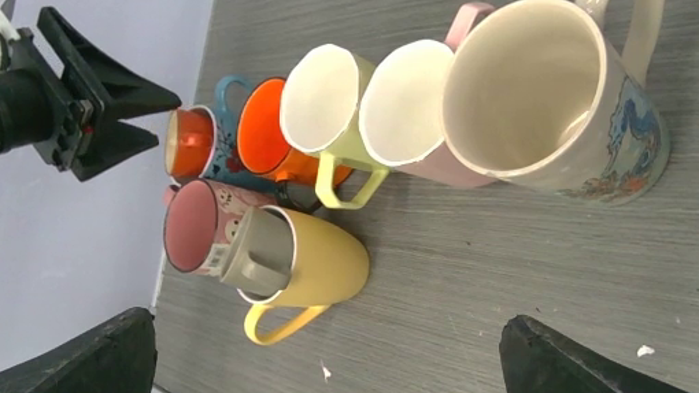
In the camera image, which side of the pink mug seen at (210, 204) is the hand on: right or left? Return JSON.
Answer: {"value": "right"}
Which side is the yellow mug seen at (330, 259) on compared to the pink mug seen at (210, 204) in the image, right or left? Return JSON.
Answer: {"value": "right"}
